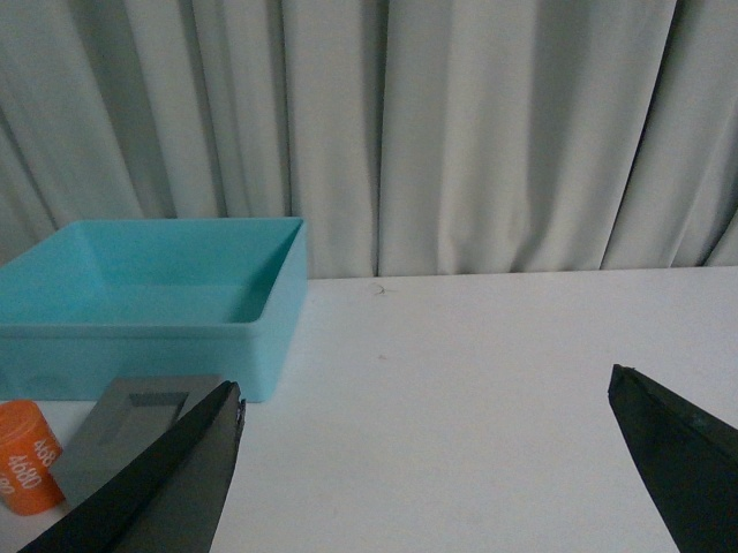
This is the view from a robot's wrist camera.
Ignoring sideways offset, the orange cylinder is ahead of the fingertips along the gripper's axis by 6.1 inches.
For pointing at the orange cylinder, the required shift in the wrist image is down.
